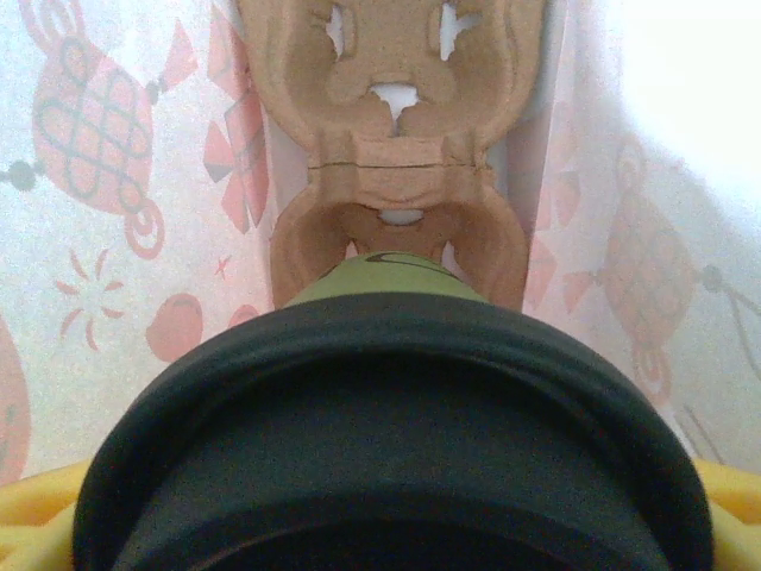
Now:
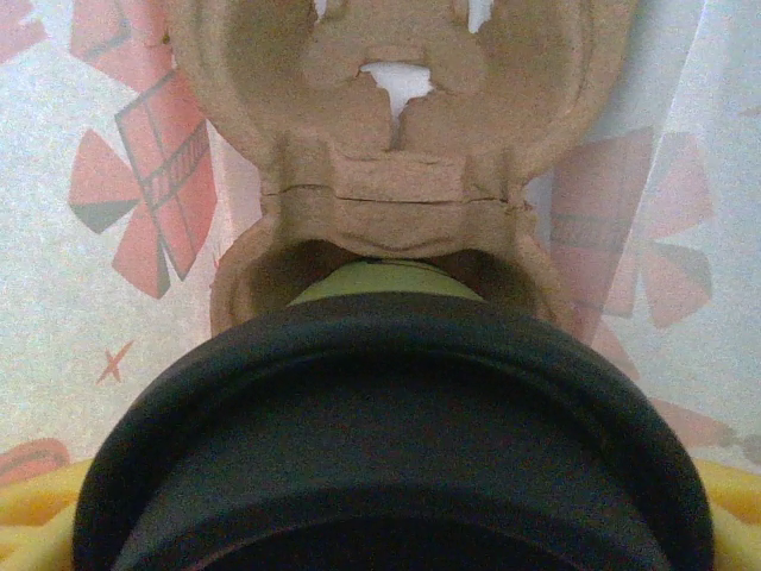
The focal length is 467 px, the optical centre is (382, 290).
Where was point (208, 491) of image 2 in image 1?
on the gripper
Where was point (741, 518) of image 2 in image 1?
on the gripper
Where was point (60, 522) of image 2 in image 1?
on the gripper
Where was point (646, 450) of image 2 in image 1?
on the gripper
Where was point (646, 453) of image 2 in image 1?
on the gripper
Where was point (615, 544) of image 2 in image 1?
on the gripper
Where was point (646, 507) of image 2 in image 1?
on the gripper
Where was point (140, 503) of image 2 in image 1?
on the gripper
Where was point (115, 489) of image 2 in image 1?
on the gripper
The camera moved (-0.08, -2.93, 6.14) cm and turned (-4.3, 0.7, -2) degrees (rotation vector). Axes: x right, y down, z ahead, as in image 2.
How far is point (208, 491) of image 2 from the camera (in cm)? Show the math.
Same point in image 1: it moves with the camera, so can't triangulate
Estimated depth ≈ 4.9 cm
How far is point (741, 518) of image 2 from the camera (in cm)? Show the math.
Same point in image 1: it moves with the camera, so can't triangulate
Estimated depth ≈ 6.9 cm
